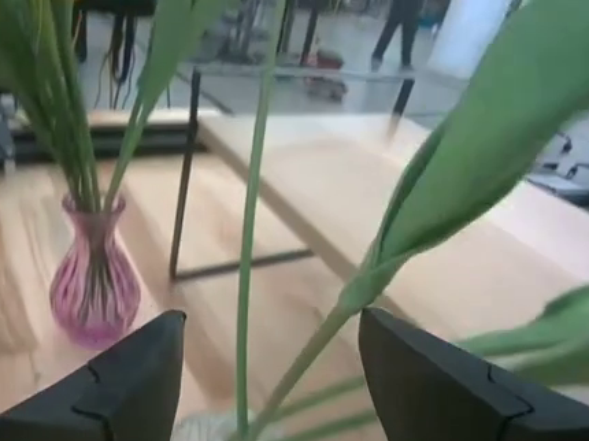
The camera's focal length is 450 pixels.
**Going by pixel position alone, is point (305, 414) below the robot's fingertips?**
yes

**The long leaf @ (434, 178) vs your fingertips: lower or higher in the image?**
higher

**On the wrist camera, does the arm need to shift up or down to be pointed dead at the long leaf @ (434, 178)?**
up

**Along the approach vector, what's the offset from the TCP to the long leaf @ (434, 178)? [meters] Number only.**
0.019

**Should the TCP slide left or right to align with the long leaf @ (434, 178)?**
right

